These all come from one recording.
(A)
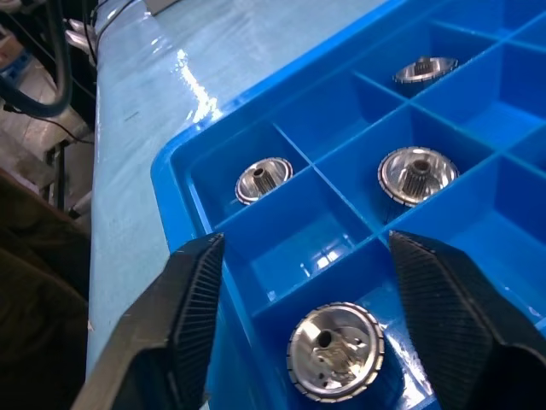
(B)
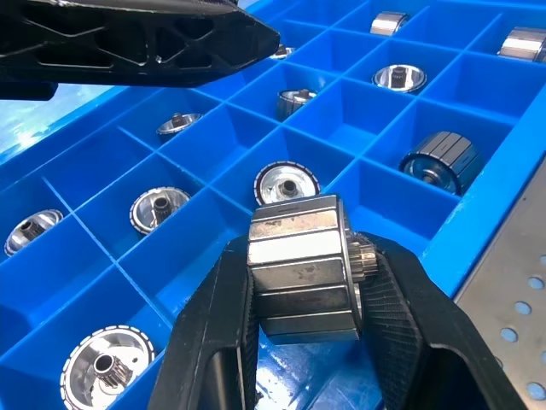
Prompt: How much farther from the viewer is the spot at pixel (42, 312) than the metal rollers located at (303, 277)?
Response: 100 millimeters

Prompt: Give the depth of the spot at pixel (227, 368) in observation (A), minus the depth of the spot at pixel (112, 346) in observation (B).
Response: -41 millimeters

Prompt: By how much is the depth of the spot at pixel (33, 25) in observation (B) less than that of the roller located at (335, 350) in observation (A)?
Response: 49 millimeters

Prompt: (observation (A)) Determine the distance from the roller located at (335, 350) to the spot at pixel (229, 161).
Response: 117 millimeters

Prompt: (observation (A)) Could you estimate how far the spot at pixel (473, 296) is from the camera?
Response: 67 millimeters

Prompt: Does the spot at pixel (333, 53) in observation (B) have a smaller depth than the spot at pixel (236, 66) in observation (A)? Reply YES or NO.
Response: YES

